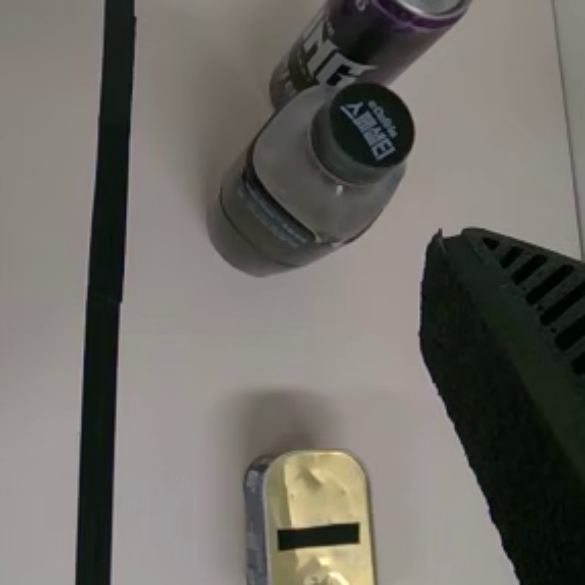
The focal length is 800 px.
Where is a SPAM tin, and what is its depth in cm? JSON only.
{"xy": [321, 557], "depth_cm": 39.0}
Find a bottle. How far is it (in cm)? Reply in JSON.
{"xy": [308, 190], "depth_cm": 34.8}
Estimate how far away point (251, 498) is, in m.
0.417
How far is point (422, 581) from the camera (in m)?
0.443
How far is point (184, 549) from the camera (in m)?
0.420
